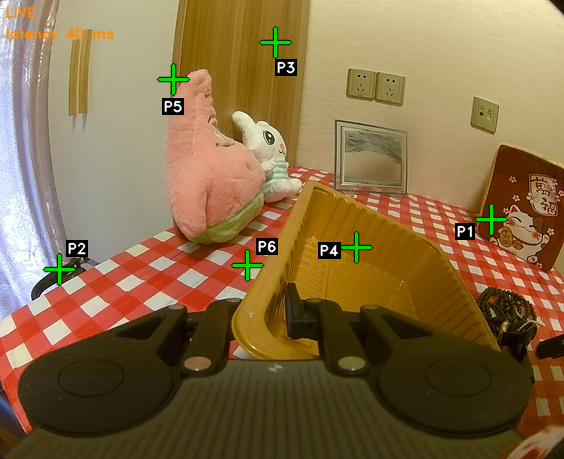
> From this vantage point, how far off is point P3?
52.3 centimeters.
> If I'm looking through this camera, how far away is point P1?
43.6 centimeters.
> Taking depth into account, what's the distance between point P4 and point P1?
38.6 centimeters.
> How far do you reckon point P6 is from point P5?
29.7 centimeters.
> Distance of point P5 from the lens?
33.5 centimeters.
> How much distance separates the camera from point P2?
36.6 centimeters.
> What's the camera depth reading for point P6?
33.4 centimeters.
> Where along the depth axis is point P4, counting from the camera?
33.7 centimeters.
